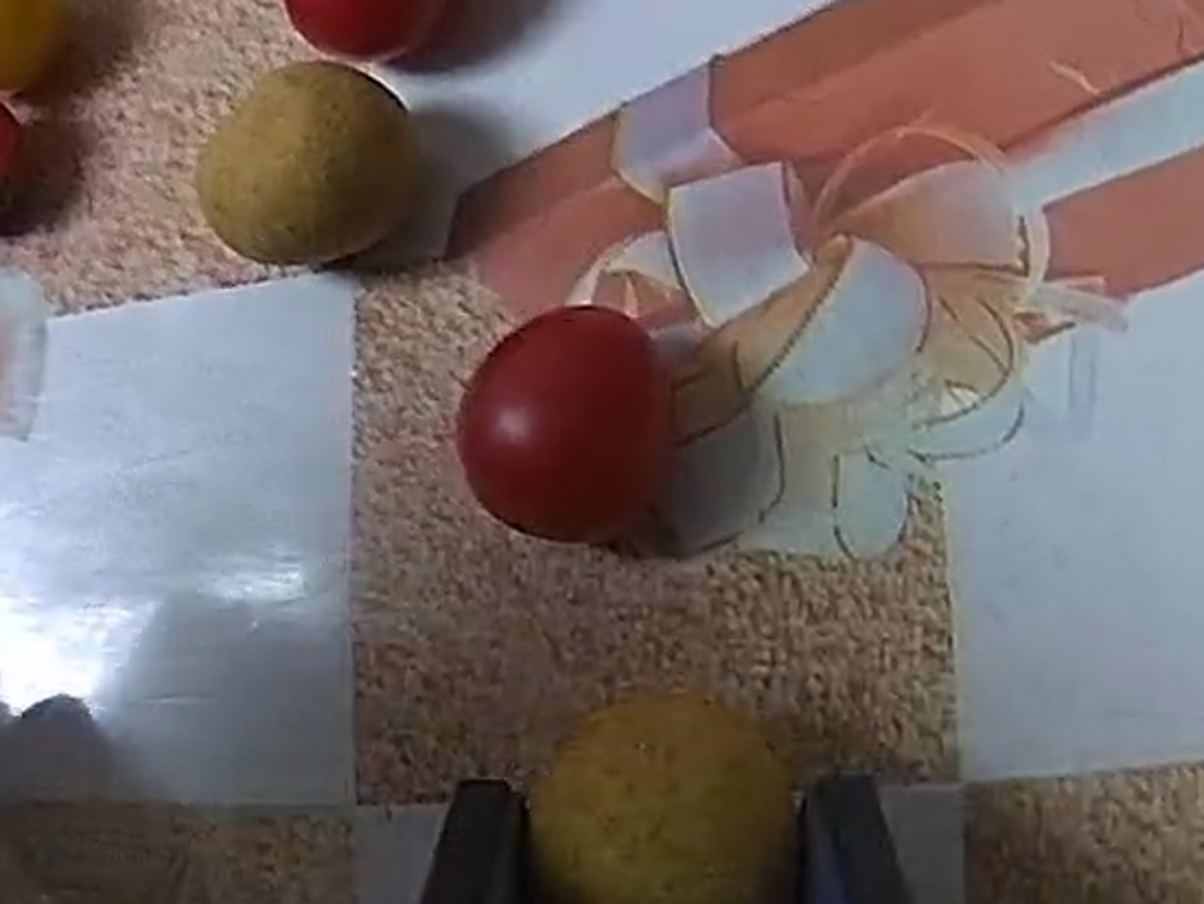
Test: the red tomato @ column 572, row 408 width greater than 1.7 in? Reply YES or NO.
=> NO.
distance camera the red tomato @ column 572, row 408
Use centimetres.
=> 13.1 cm.
